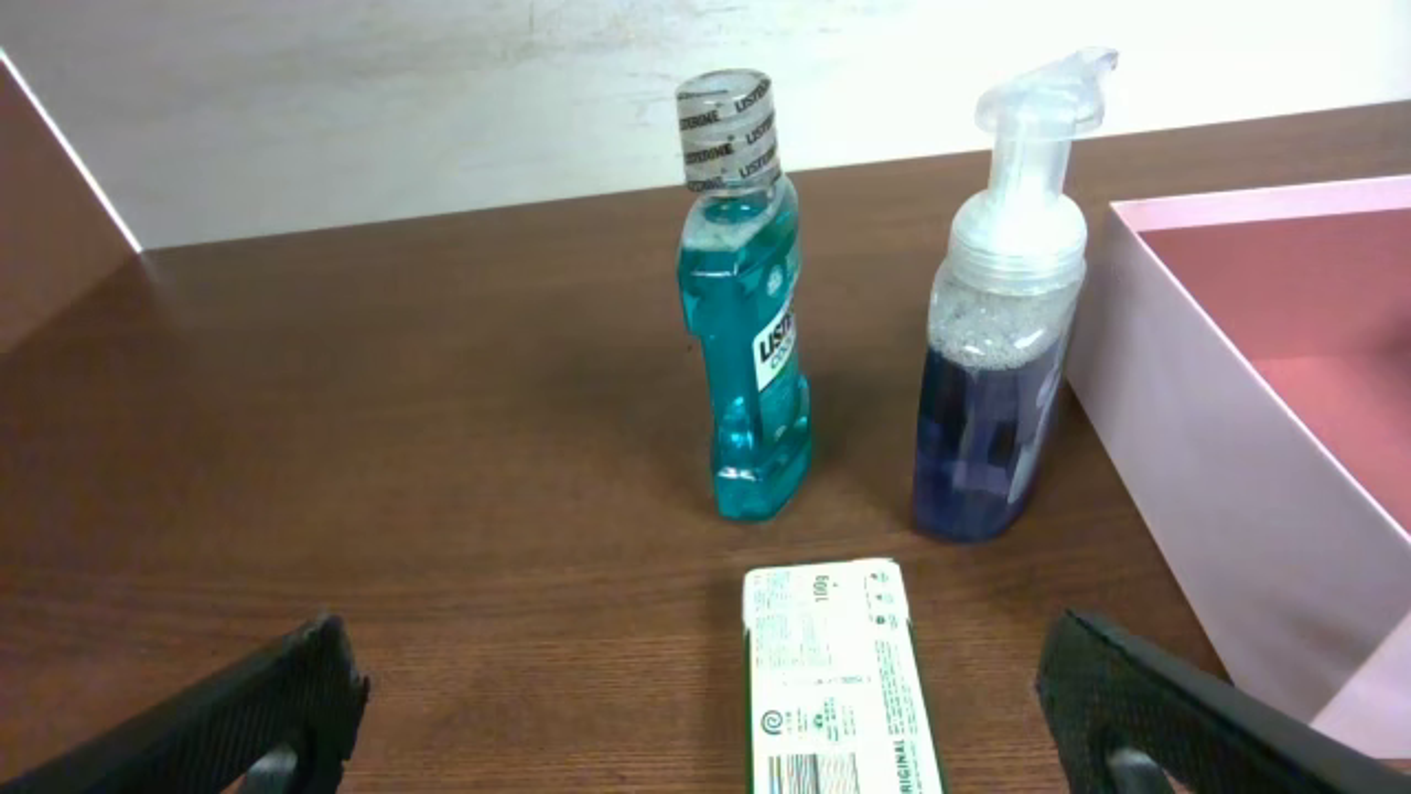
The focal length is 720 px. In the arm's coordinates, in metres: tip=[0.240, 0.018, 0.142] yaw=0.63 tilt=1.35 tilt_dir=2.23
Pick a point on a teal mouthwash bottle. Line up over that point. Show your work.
Teal mouthwash bottle: pixel (737, 267)
Going straight down, the gripper lands: below the picture
Gap right in the picture ≈ 0.006 m
Gap up in the picture ≈ 0.158 m
Picture right, in the arm's axes = (cos(yaw), sin(yaw)) = (cos(0.63), sin(0.63)) = (0.808, 0.589)
Picture up, in the arm's axes = (-sin(yaw), cos(yaw)) = (-0.589, 0.808)
Move = gap right × picture right + gap up × picture up = 0.006 × (0.808, 0.589) + 0.158 × (-0.589, 0.808) = (-0.088, 0.131) m
Target = tip + move = (0.240, 0.018) + (-0.088, 0.131) = (0.152, 0.149) m
Length of the move = √((-0.088)² + 0.131²) = 0.158 m
Lined up before moving (within 0.02 m)? 0.158 ≥ 0.02, so no
